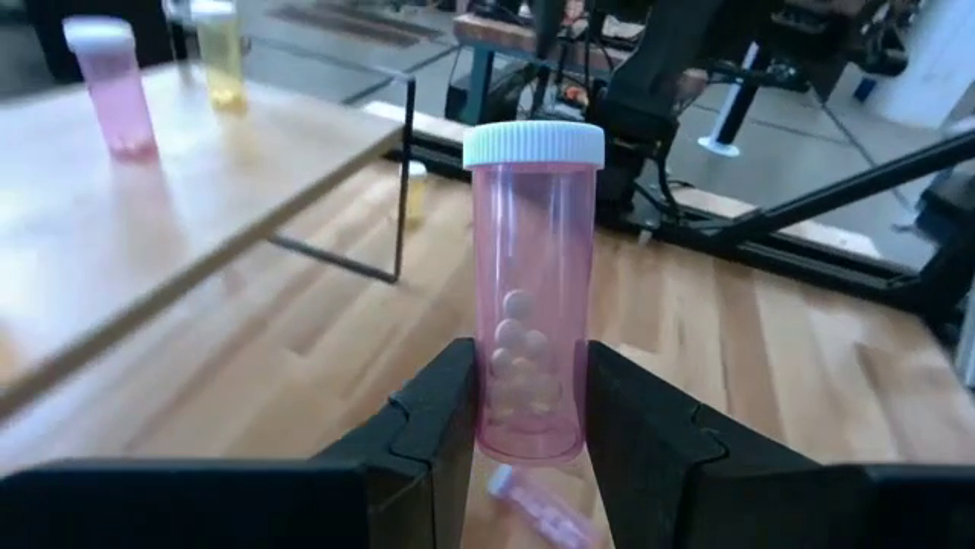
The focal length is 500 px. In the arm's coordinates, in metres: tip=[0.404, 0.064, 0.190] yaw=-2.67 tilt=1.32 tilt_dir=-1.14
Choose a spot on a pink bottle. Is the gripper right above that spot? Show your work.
Pink bottle: at (532, 290)
Where the gripper would land: (536, 364)
Gap right in the image ~ -0.006 m
Gap up in the image ~ -0.006 m, after correcting for the viewing angle (in raw pixels, the point is above the landing spot)
Image right, in the arm's axes = (cos(yaw), sin(yaw)) = (cos(-2.67), sin(-2.67)) = (-0.891, -0.454)
Image up, in the arm's axes = (-sin(yaw), cos(yaw)) = (0.454, -0.891)
Move = gap right * image right + gap up * image up = -0.006 * (-0.891, -0.454) + (-0.006) * (0.454, -0.891) = (0.003, 0.008) m
New position = tip + move = (0.404, 0.064) + (0.003, 0.008) = (0.407, 0.072) m
Distance to move = sqrt(0.003**2 + 0.008**2) = 0.009 m
Lined up (within 0.02 m)? 0.009 < 0.02, so yes
